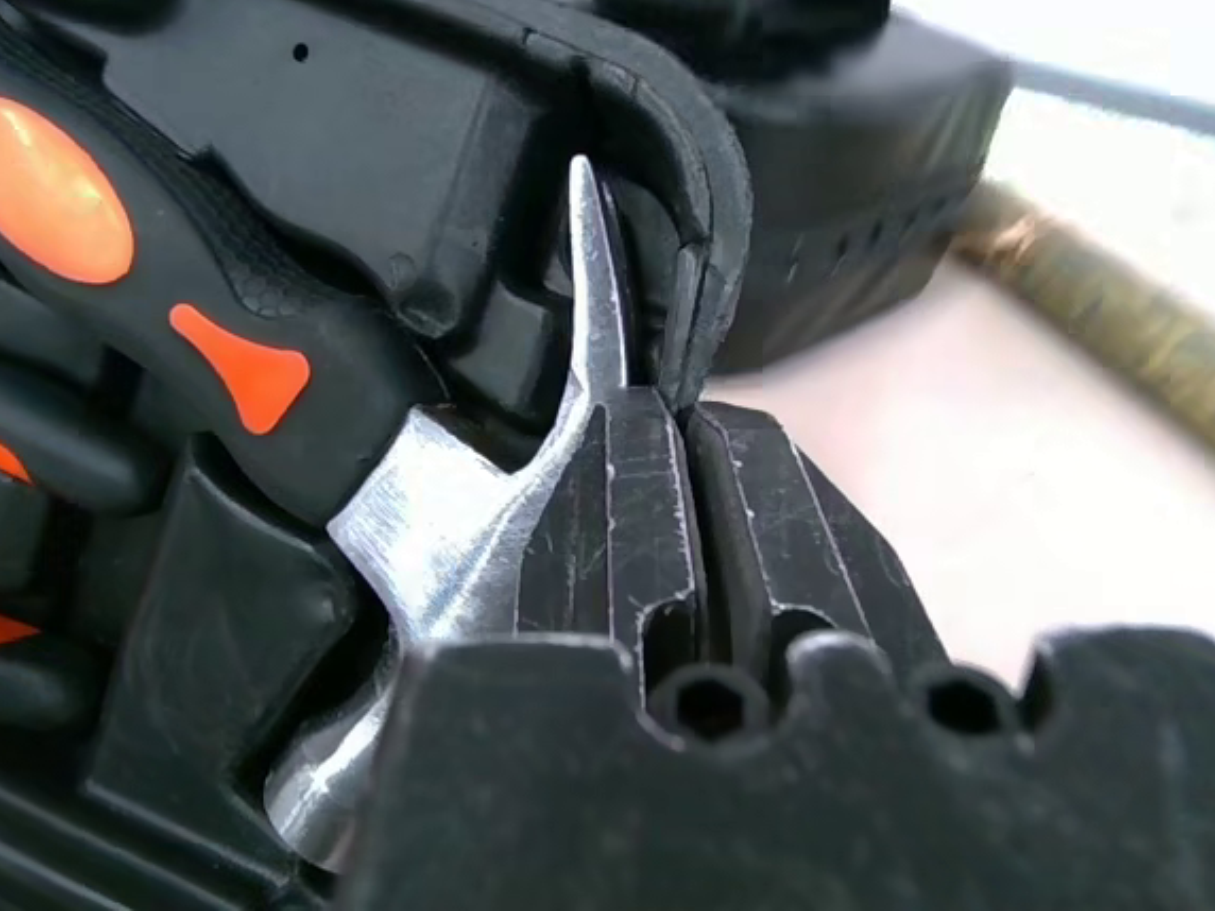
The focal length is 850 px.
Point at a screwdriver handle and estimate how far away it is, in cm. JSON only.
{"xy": [113, 230], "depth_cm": 12.5}
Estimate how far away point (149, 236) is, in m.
0.125
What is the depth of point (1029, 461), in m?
0.246
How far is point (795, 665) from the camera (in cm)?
6.3
